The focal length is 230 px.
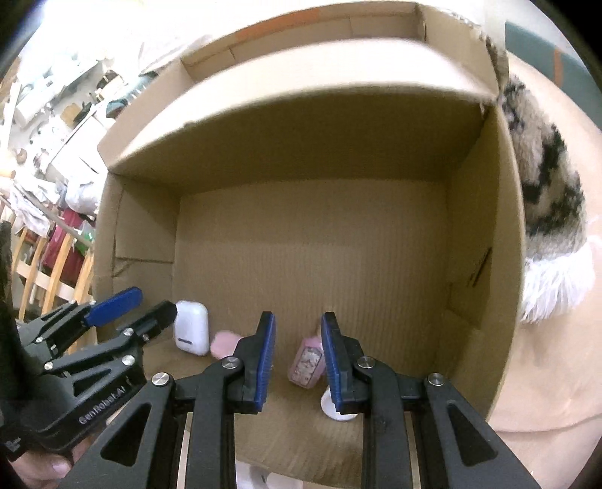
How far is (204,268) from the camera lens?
0.728 ft

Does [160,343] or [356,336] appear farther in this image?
[160,343]

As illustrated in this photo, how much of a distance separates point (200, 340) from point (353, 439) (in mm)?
162

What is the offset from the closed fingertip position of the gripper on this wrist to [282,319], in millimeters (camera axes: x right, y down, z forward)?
(-15, 13, 60)

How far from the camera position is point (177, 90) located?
198 mm

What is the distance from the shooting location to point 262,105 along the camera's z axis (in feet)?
0.29

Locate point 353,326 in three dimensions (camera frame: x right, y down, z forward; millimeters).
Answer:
(41, 50, 169)

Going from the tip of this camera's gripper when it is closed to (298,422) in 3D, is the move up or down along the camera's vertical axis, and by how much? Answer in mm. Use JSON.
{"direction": "down", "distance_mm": 70}

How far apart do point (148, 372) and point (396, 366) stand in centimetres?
20.8

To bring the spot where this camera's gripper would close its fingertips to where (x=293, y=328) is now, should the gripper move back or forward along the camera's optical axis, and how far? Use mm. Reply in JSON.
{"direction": "forward", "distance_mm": 56}

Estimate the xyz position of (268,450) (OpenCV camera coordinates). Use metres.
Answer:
(-0.017, 0.107, 0.098)

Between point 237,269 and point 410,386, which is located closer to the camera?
point 410,386

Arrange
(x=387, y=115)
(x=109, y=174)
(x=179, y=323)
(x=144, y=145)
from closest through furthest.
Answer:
1. (x=387, y=115)
2. (x=144, y=145)
3. (x=109, y=174)
4. (x=179, y=323)

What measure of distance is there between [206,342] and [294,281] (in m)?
0.11

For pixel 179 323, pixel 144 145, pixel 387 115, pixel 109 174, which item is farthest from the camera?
pixel 179 323

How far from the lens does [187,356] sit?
202 millimetres

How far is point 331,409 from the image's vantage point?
0.419ft

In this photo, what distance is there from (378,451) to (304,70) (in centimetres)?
16.5

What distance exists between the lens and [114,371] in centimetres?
7.3

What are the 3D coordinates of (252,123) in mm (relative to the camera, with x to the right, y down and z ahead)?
(-25, -72, 103)

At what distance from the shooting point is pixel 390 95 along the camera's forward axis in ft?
0.23

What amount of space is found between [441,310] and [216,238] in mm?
209

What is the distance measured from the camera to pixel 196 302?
224mm

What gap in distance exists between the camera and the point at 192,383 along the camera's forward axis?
0.07m

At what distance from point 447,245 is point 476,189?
6.3 cm

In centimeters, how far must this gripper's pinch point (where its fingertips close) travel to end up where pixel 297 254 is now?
7.2

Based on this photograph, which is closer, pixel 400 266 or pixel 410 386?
pixel 410 386
